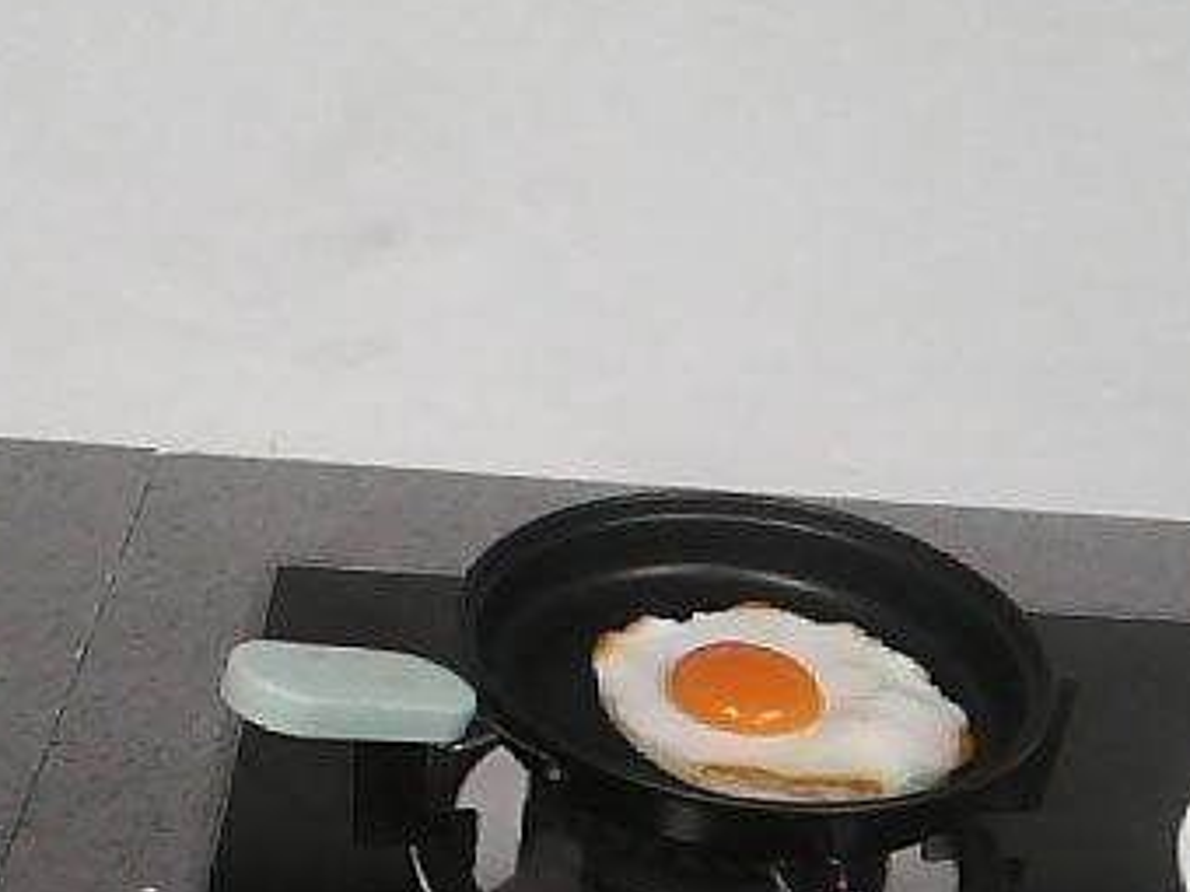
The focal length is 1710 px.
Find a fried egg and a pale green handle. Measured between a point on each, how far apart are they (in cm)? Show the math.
Fried egg: at (750, 701), depth: about 46.6 cm
Pale green handle: at (348, 694), depth: about 39.6 cm
Difference across the image: about 10.3 cm
Depth difference = 46.6 - 39.6 = 7.0 cm
Distance = sqrt(difference across the image^2 + depth difference^2) = sqrt(10.3^2 + 7.0^2) = 12.5 cm
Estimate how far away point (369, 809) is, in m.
0.493
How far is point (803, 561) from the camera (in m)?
0.535
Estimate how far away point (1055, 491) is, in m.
0.763
